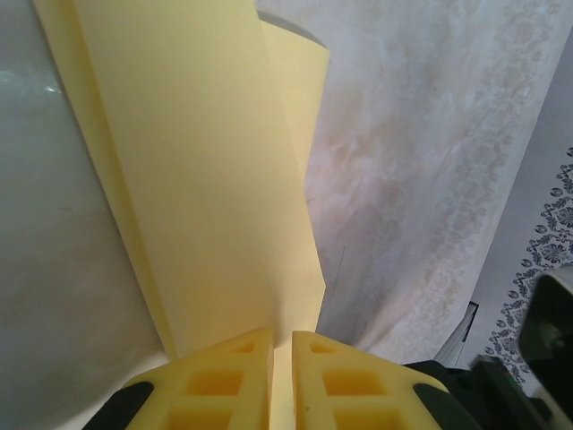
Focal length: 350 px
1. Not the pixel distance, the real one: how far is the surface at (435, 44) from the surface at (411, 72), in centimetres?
2.3 centimetres or so.
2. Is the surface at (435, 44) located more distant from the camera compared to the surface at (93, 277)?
yes
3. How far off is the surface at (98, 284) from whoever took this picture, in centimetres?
7.3 centimetres.
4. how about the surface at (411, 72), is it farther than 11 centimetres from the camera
yes
